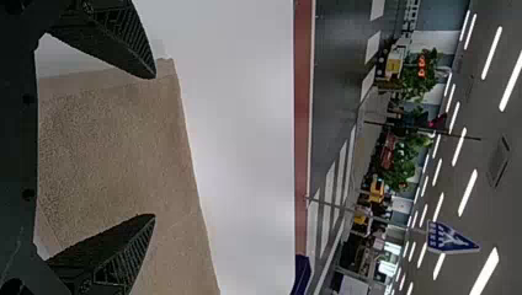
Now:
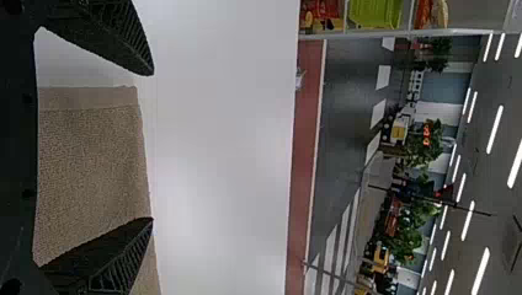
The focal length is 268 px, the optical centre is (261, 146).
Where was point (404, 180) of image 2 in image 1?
[399, 113]
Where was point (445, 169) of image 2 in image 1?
[439, 99]
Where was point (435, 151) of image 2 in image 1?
[430, 82]
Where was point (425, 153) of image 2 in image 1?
[420, 84]
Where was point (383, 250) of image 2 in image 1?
[379, 181]
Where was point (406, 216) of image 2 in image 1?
[401, 149]
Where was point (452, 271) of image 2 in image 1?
[442, 194]
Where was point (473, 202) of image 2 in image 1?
[465, 128]
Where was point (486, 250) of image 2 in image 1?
[475, 171]
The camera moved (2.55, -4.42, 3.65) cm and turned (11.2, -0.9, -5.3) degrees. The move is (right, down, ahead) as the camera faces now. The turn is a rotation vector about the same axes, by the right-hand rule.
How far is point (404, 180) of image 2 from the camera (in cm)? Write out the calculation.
Match in image 1: (399, 113)
Lens distortion: small
With the camera's turn undone = (399, 113) rotated by (-11.2, 0.9, 5.3) degrees = (404, 179)
Shift in y = 179 - 180 = -1 px, too small to triangulate
Depth by eye ≈ 968.3 cm
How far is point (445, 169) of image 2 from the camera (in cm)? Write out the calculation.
Match in image 1: (439, 99)
Lens distortion: small
With the camera's turn undone = (439, 99) rotated by (-11.2, 0.9, 5.3) degrees = (445, 168)
Shift in y = 168 - 169 = -1 px, too small to triangulate
Depth by eye ≈ 1165.3 cm
